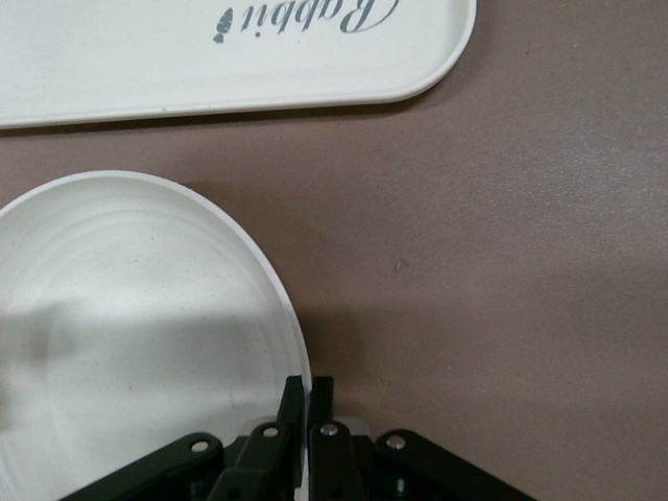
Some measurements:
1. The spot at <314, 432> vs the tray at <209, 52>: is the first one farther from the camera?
Nope.
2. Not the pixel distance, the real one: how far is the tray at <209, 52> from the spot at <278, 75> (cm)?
I'd say 3.5 cm.
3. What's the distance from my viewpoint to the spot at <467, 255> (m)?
It's 0.159 m away.
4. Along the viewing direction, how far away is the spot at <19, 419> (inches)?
Looks like 7.3 in.
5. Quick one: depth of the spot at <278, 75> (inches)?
Somewhere near 6.7 in.
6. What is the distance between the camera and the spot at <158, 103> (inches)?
The depth is 7.1 in.
